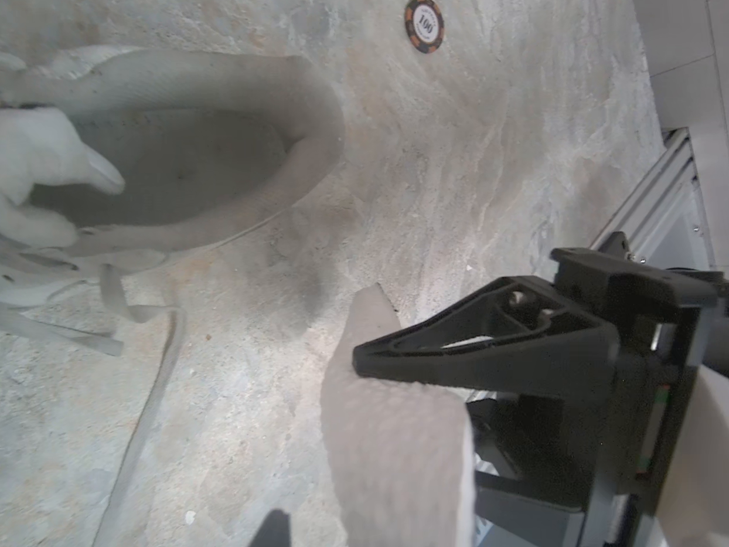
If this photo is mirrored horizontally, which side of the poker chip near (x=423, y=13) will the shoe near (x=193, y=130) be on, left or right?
right
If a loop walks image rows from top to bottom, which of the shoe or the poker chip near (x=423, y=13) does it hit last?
the shoe
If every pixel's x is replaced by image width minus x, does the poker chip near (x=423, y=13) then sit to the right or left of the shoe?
left
